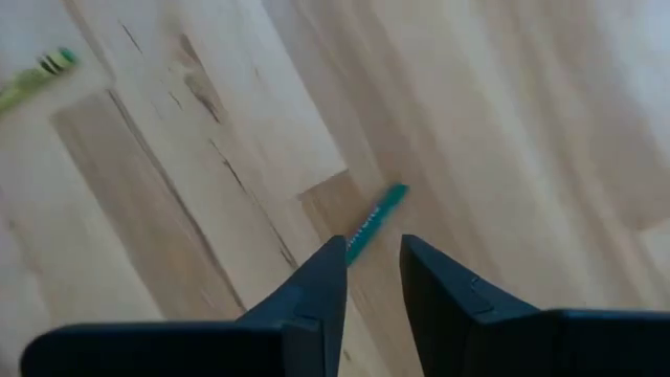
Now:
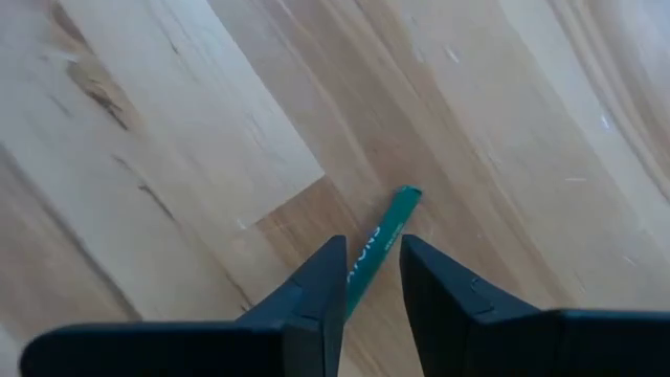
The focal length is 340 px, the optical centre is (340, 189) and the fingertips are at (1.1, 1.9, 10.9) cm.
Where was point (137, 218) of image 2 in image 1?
[219, 184]
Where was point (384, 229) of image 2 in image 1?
[381, 209]
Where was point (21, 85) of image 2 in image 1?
[153, 86]
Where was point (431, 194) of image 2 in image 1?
[414, 187]
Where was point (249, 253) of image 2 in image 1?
[293, 219]
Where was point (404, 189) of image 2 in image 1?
[397, 184]
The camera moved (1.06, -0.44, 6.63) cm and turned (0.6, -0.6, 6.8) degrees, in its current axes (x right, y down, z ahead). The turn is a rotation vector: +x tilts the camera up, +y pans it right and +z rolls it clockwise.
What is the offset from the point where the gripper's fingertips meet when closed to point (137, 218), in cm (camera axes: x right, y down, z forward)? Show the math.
Match in image 1: (219, 184)
Lens distortion: small
Without the rotation = (219, 184) rotated by (-0.6, 0.6, -6.8) degrees = (223, 202)
Disparity in x = 223 - 137 = 86 px
Pixels from centre = 223 - 340 = -117 px
Depth = (focal length * move right - pixels from centre * move ahead) / disparity = (340 * 1.06 - (-117) * 6.63) / 86 = (360.4 - (-775.71)) / 86 = 1136.11 / 86 = 13.2 cm
Right of the camera = (x - centre x) * depth / focal length = (137 - 340) * 13.2 / 340 = -7.9 cm
Down from the camera = (y - centre y) * depth / focal length = (218 - 189) * 13.2 / 340 = 1.1 cm
Offset = (right, down, depth) - fingertips = (-7.9, 1.1, 13.2) - (1.1, 1.9, 10.9) = (-9.0, -0.8, 2.3) cm
Would the fingertips close on that exact spot? no
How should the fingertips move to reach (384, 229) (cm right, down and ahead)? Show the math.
Match in image 1: (381, 209)
Lens distortion: small
Without the rotation = (381, 209) rotated by (-0.6, 0.6, -6.8) degrees = (387, 207)
Disparity in y = 207 - 229 = -22 px
Pixels from centre = 207 - 189 = 18 px
Depth = (focal length * move down - pixels from centre * move ahead) / disparity = (340 * (-0.44) - 18 * 6.63) / (-22) = (-149.6 - 119.34) / (-22) = -268.94 / (-22) = 12.2 cm
Right of the camera = (x - centre x) * depth / focal length = (384 - 340) * 12.2 / 340 = 1.6 cm
Down from the camera = (y - centre y) * depth / focal length = (229 - 189) * 12.2 / 340 = 1.4 cm
Offset = (right, down, depth) - fingertips = (1.6, 1.4, 12.2) - (1.1, 1.9, 10.9) = (0.5, -0.5, 1.3) cm
Would the fingertips close on that exact spot? maybe
